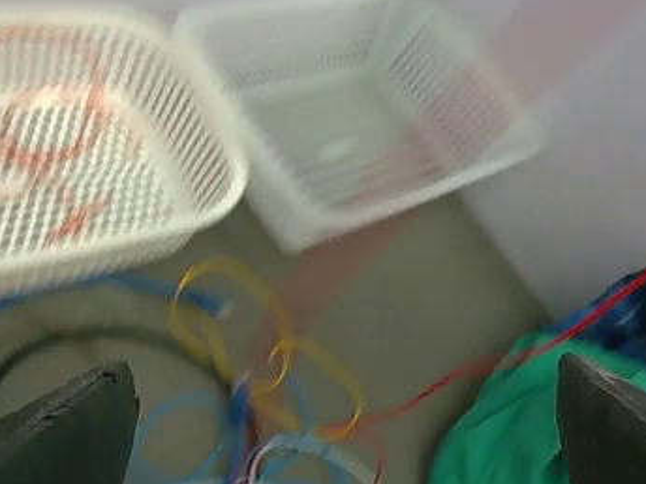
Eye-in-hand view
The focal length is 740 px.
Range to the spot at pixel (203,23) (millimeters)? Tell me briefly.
Its depth is about 703 mm.
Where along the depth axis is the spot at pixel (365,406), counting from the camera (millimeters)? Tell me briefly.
Its depth is about 646 mm.
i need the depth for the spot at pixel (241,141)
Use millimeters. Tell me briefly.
Depth: 640 mm.
